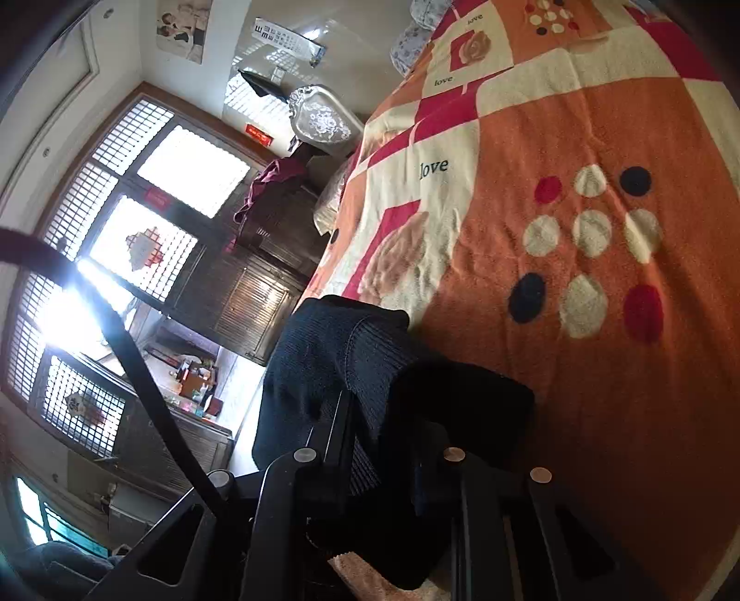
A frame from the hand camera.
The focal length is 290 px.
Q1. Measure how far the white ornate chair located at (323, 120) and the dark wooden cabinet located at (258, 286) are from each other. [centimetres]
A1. Approximately 155.4 centimetres.

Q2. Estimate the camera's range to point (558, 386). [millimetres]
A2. Approximately 117 millimetres.

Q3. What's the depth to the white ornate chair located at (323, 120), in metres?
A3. Approximately 1.326 metres.

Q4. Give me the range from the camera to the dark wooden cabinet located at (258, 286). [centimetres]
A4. Approximately 240.1 centimetres.

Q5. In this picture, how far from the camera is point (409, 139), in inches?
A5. Approximately 13.9 inches.

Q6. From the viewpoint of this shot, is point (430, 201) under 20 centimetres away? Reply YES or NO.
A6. NO.

